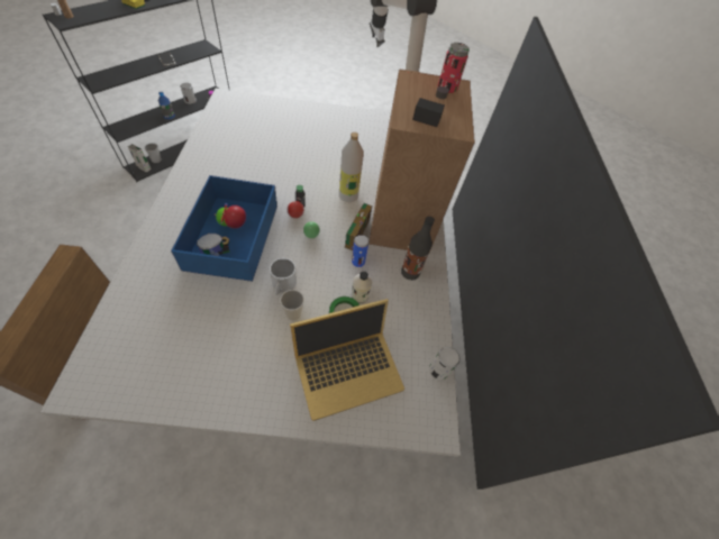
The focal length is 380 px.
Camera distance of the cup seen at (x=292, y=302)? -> The camera is 4 feet from the cup seen at (x=292, y=302).
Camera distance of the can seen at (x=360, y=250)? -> The camera is 4 feet from the can seen at (x=360, y=250).
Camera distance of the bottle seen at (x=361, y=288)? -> The camera is 4 feet from the bottle seen at (x=361, y=288).
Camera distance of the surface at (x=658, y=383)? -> The camera is 3 feet from the surface at (x=658, y=383).
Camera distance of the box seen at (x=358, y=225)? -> The camera is 5 feet from the box seen at (x=358, y=225).
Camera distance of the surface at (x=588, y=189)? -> The camera is 4 feet from the surface at (x=588, y=189).
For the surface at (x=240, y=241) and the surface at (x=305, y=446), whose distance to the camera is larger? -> The surface at (x=305, y=446) is the more distant one.
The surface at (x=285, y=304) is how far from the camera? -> Depth: 4 feet.
